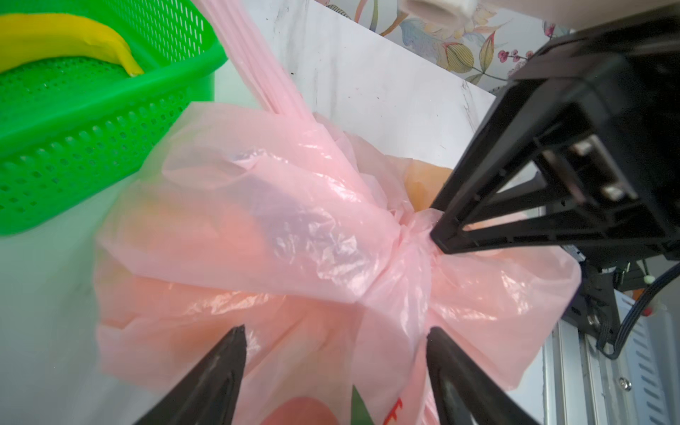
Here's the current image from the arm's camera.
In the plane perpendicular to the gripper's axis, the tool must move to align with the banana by 26.3 centimeters left and 12.7 centimeters up.
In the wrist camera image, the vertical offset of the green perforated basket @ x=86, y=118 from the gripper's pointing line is 6.8 centimeters up.
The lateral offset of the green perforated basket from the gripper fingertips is 14.3 centimeters left.
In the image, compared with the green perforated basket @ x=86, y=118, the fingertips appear lower.
